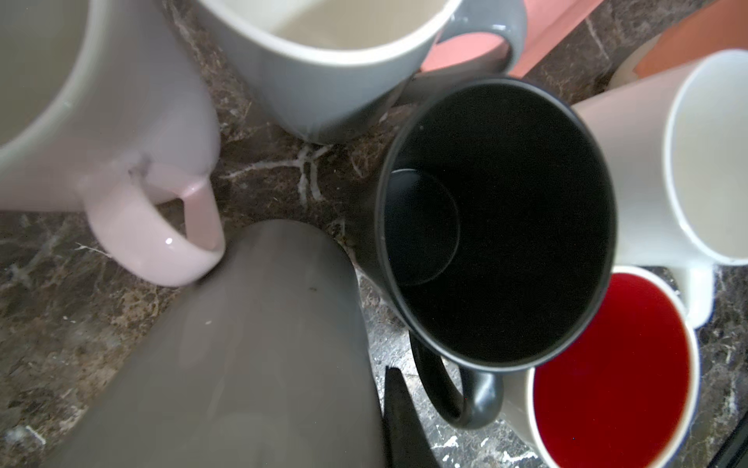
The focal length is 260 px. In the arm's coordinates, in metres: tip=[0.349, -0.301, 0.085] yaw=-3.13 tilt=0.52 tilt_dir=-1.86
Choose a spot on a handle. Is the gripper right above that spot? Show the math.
Handle: pixel (468, 412)
Going straight down, the gripper lands at: (349, 323)
Error right in the image ≈ 0.038 m
Error up in the image ≈ -0.012 m
Image right, in the arm's axes = (cos(yaw), sin(yaw)) = (cos(-3.13), sin(-3.13)) = (-1.000, -0.012)
Image up, in the arm's axes = (-sin(yaw), cos(yaw)) = (0.012, -1.000)
Move = error right * image right + error up * image up = 0.038 * (-1.000, -0.012) + (-0.012) * (0.012, -1.000) = (-0.038, 0.012) m
Target = tip + move = (0.349, -0.301) + (-0.038, 0.012) = (0.311, -0.289) m
Length of the move = sqrt((-0.038)^2 + 0.012^2) = 0.040 m
Lined up (within 0.02 m)? 0.040 >= 0.02, so no
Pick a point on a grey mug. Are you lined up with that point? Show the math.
Grey mug: pixel (325, 91)
Going straight down, the gripper lands at: (349, 323)
Error right in the image ≈ -0.015 m
Error up in the image ≈ 0.086 m
Image right, in the arm's axes = (cos(yaw), sin(yaw)) = (cos(-3.13), sin(-3.13)) = (-1.000, -0.012)
Image up, in the arm's axes = (-sin(yaw), cos(yaw)) = (0.012, -1.000)
Move = error right * image right + error up * image up = -0.015 * (-1.000, -0.012) + 0.086 * (0.012, -1.000) = (0.016, -0.086) m
Target = tip + move = (0.349, -0.301) + (0.016, -0.086) = (0.365, -0.387) m
Length of the move = sqrt(0.016^2 + (-0.086)^2) = 0.087 m
Lined up (within 0.02 m)? 0.087 >= 0.02, so no
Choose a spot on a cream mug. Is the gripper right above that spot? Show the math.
Cream mug: pixel (110, 139)
Going straight down, the gripper lands at: (349, 323)
Error right in the image ≈ -0.065 m
Error up in the image ≈ 0.071 m
Image right, in the arm's axes = (cos(yaw), sin(yaw)) = (cos(-3.13), sin(-3.13)) = (-1.000, -0.012)
Image up, in the arm's axes = (-sin(yaw), cos(yaw)) = (0.012, -1.000)
Move = error right * image right + error up * image up = -0.065 * (-1.000, -0.012) + 0.071 * (0.012, -1.000) = (0.066, -0.070) m
Target = tip + move = (0.349, -0.301) + (0.066, -0.070) = (0.415, -0.371) m
Length of the move = sqrt(0.066^2 + (-0.070)^2) = 0.096 m
Lined up (within 0.02 m)? 0.096 >= 0.02, so no
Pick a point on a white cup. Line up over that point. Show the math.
White cup: pixel (668, 124)
Going straight down, the gripper lands at: (349, 323)
Error right in the image ≈ 0.111 m
Error up in the image ≈ 0.088 m
Image right, in the arm's axes = (cos(yaw), sin(yaw)) = (cos(-3.13), sin(-3.13)) = (-1.000, -0.012)
Image up, in the arm's axes = (-sin(yaw), cos(yaw)) = (0.012, -1.000)
Move = error right * image right + error up * image up = 0.111 * (-1.000, -0.012) + 0.088 * (0.012, -1.000) = (-0.110, -0.089) m
Target = tip + move = (0.349, -0.301) + (-0.110, -0.089) = (0.239, -0.390) m
Length of the move = sqrt((-0.110)^2 + (-0.089)^2) = 0.141 m
Lined up already (within 0.02 m)? 0.141 >= 0.02, so no
